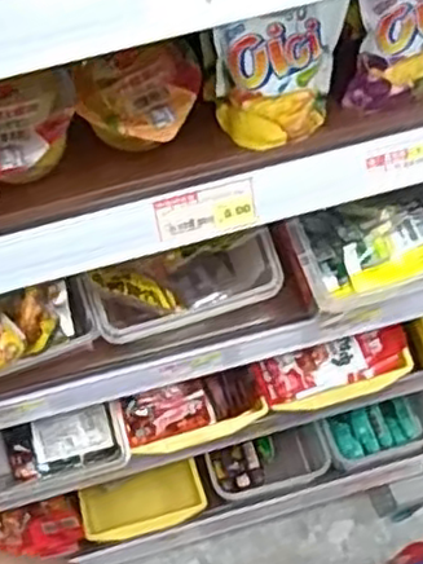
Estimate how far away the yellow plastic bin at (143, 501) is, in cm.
118.9
